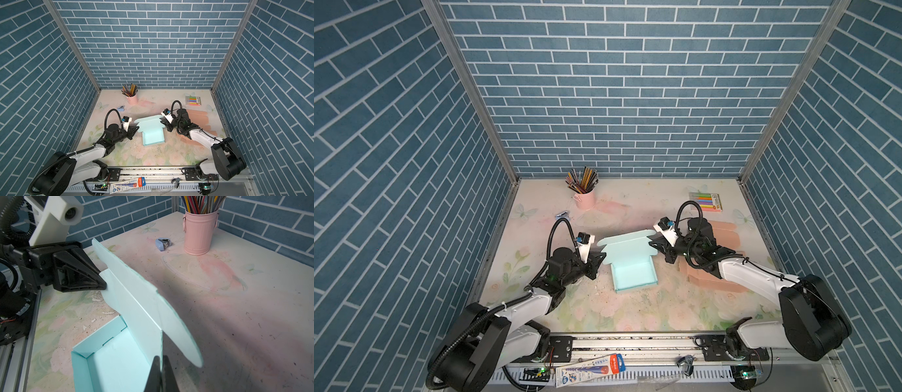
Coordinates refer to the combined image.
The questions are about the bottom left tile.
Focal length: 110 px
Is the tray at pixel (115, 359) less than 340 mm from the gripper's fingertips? Yep.
